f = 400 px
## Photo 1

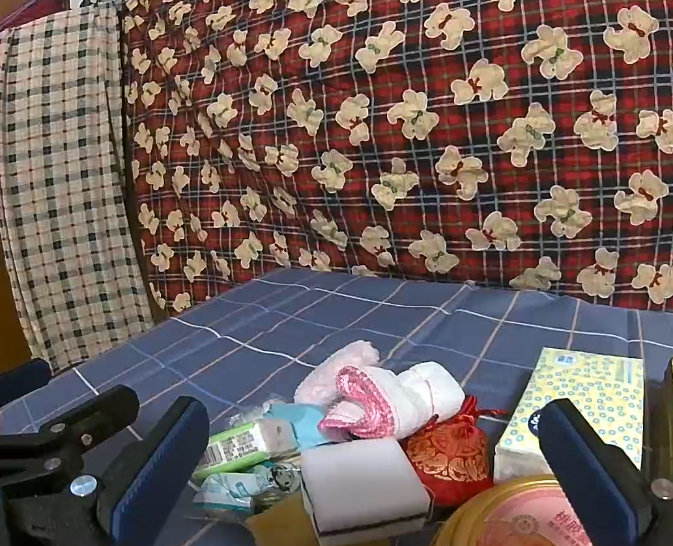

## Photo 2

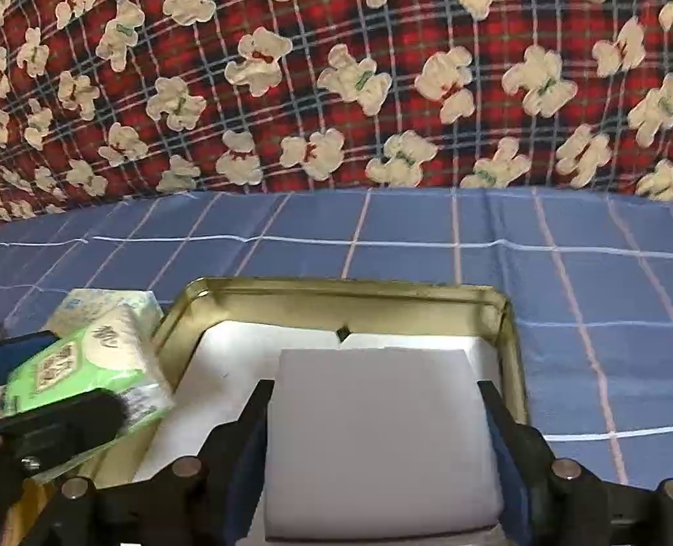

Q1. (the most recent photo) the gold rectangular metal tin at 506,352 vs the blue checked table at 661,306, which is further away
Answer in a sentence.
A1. In terms of distance to the camera, between the gold rectangular metal tin at 506,352 and the blue checked table at 661,306 the larger belongs to the blue checked table.

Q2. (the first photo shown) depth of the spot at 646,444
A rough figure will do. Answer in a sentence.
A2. The distance between the lens and the spot at 646,444 is 221 millimetres.

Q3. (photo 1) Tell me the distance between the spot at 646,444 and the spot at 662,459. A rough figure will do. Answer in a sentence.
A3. The spot at 662,459 lies at a distance from the spot at 646,444 of about 56 millimetres.

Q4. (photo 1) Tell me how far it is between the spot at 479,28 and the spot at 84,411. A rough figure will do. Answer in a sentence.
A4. The actual distance between the spot at 479,28 and the spot at 84,411 is close to 543 millimetres.

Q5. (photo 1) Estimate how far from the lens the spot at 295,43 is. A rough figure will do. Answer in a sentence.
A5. Seen from the camera, the spot at 295,43 lies at a depth of 578 millimetres.

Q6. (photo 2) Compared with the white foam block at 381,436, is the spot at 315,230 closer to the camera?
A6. No

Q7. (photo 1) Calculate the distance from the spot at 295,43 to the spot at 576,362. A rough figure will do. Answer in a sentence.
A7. The distance of the spot at 295,43 from the spot at 576,362 is about 603 millimetres.

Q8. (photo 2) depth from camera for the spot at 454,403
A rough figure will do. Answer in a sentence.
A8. The spot at 454,403 lies at roughly 97 millimetres from the camera.

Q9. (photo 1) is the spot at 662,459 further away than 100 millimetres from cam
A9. Yes

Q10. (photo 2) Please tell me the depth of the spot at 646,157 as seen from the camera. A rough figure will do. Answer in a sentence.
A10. The spot at 646,157 appears at a camera distance of 334 millimetres.

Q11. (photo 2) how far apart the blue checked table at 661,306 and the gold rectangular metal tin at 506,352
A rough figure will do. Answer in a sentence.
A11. In the real scene, the blue checked table at 661,306 and the gold rectangular metal tin at 506,352 are separated by 179 millimetres, point to point.

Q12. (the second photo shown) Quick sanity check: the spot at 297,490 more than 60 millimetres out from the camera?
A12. Yes

